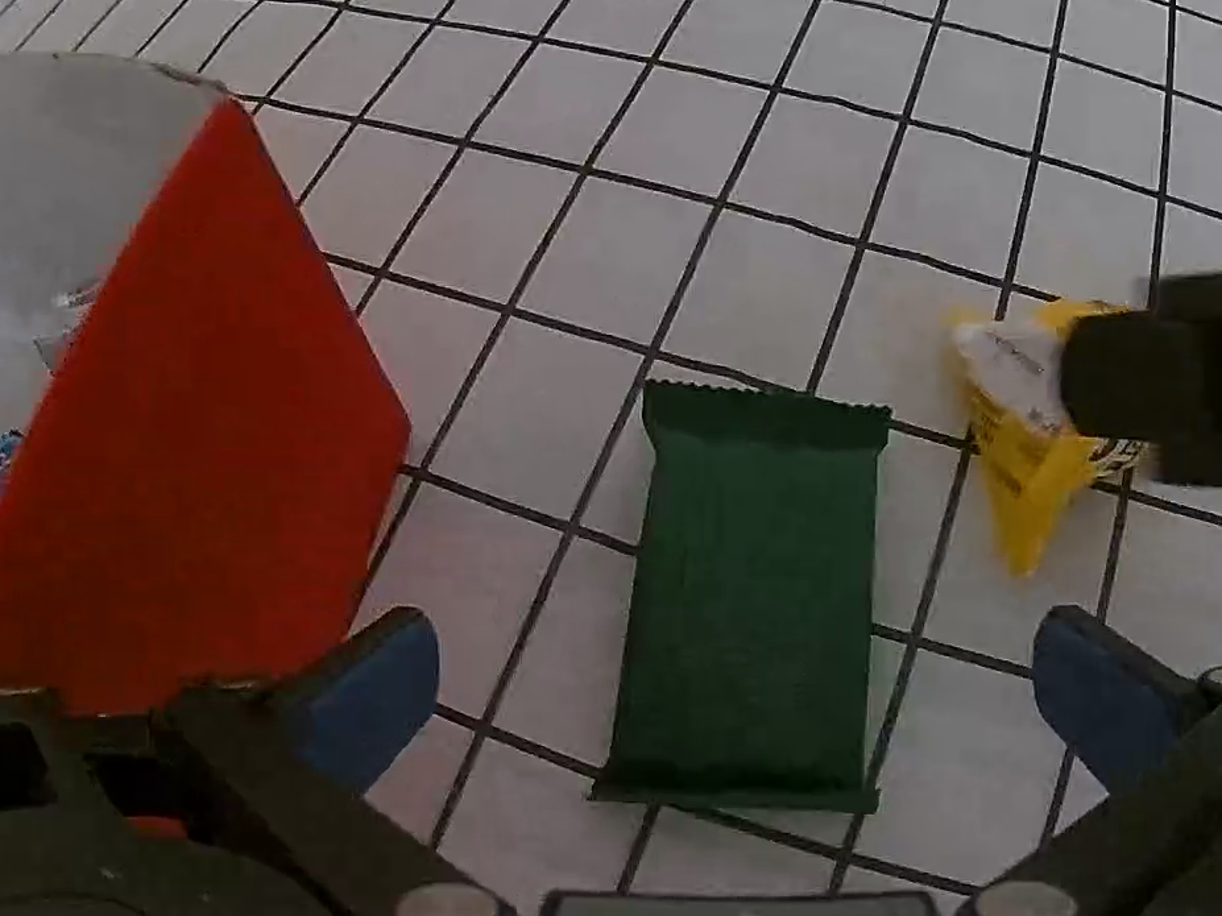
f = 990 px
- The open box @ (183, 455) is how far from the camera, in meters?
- It's about 0.127 m away.
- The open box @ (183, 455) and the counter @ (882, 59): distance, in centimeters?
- Roughly 22.1 cm in a straight line.
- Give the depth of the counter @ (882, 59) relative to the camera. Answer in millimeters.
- 277 mm, roughly.
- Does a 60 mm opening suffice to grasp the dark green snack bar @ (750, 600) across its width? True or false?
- true
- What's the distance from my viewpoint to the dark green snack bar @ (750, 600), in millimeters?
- I'd estimate 189 mm.
